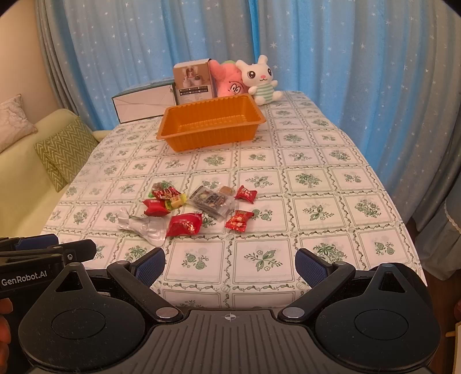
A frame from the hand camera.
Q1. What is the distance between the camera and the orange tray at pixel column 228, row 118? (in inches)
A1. about 26 inches

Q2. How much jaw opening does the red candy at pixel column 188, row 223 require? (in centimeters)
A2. about 3 centimeters

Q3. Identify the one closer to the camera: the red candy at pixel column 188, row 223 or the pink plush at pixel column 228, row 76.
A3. the red candy

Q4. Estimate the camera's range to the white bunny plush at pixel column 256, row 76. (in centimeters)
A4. about 66 centimeters

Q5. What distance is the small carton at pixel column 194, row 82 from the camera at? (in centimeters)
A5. about 71 centimeters

